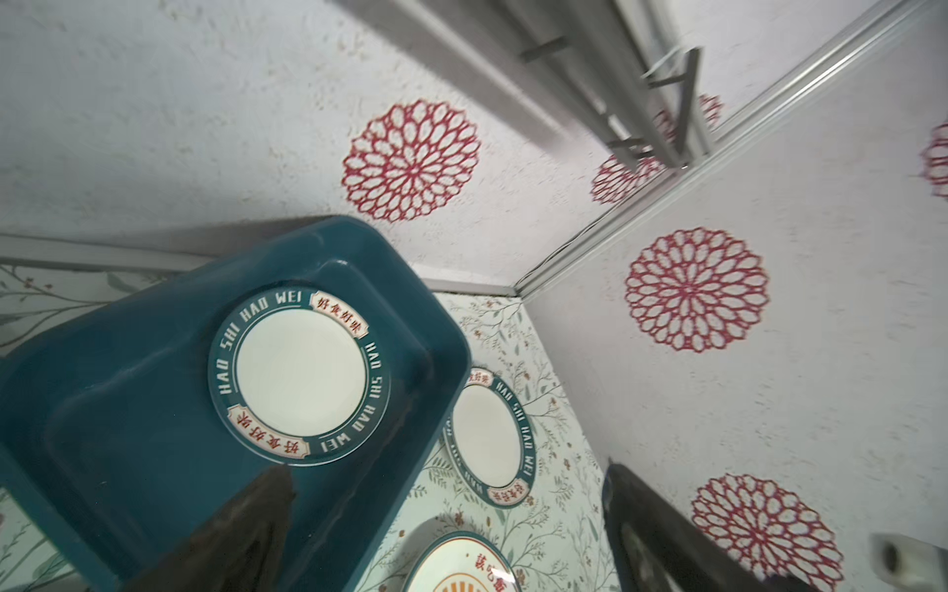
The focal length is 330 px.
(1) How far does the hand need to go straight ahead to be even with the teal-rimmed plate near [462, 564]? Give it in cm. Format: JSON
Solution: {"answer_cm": 13}
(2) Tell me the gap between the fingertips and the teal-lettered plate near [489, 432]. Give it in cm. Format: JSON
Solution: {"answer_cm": 42}
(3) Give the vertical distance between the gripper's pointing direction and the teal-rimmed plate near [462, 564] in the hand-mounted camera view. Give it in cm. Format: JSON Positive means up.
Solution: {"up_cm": -32}
